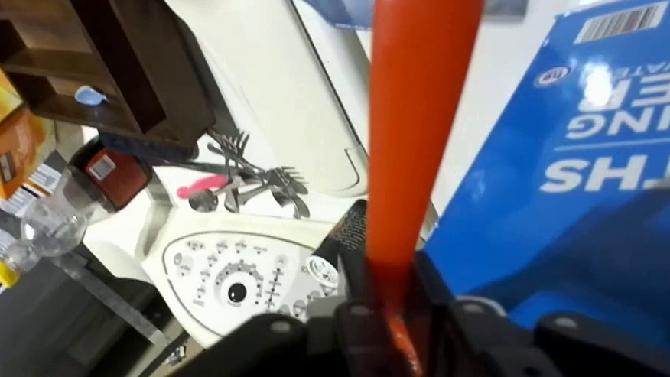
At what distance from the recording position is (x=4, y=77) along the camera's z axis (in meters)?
0.757

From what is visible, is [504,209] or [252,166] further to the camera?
[252,166]

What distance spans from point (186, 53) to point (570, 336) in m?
0.526

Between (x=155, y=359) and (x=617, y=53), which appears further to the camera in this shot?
(x=155, y=359)

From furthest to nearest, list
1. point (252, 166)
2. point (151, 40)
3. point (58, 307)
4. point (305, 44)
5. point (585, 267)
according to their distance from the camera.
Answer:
point (58, 307)
point (252, 166)
point (151, 40)
point (305, 44)
point (585, 267)

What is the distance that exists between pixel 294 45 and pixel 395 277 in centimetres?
36.2

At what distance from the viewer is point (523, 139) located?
27.4 centimetres

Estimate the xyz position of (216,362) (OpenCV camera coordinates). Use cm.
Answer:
(-2.3, 3.3, 10.4)

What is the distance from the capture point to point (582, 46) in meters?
0.313

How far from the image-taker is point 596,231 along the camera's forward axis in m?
0.208

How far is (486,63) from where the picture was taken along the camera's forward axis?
417 mm

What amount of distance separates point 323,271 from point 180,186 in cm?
32.7

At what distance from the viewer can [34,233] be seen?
71.8 cm

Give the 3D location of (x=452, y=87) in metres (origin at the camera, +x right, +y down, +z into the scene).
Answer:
(0.022, -0.019, 0.108)

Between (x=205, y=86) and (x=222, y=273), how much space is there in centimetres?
25.8

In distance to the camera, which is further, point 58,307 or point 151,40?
point 58,307

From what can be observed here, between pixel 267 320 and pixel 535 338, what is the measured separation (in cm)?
5.8

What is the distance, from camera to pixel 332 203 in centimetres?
63.5

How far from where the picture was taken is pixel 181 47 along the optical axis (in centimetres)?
56.6

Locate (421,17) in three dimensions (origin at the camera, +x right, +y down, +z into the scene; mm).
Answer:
(14, -28, 96)

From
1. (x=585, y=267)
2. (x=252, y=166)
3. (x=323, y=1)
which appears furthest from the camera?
(x=252, y=166)

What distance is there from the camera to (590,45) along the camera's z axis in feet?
1.017

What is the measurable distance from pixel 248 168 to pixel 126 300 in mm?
680
